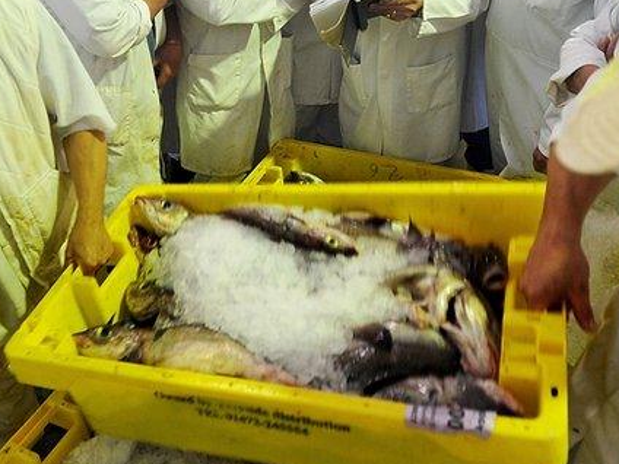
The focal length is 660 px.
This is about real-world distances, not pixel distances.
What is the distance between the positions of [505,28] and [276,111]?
1202 mm

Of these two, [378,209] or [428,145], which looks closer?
[378,209]

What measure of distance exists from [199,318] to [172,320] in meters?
0.08

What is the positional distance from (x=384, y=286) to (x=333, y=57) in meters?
2.13

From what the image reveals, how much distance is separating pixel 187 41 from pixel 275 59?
49 centimetres

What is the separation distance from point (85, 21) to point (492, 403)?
2.12 m

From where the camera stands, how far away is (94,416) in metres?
1.77

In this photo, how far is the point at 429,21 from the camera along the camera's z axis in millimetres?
3017

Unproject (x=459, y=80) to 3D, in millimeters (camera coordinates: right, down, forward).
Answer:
(728, -771, 3485)

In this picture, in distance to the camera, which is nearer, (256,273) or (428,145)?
(256,273)

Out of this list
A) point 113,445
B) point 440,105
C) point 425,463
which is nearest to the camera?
point 425,463

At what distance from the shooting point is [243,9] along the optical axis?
3.04 metres

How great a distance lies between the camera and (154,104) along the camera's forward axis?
3.11m

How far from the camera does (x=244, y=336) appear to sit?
184 centimetres

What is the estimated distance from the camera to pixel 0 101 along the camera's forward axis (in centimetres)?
185

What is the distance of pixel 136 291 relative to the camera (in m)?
1.98

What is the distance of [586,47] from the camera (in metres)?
2.51

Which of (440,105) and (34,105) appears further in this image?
(440,105)

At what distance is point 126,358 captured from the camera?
5.42 ft

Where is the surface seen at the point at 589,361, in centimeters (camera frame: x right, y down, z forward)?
(70, 33, 193)

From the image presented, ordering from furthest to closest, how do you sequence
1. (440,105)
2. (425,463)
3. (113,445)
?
1. (440,105)
2. (113,445)
3. (425,463)

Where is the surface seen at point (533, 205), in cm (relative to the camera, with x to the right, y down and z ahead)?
(62, -9, 205)

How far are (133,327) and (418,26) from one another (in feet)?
6.53
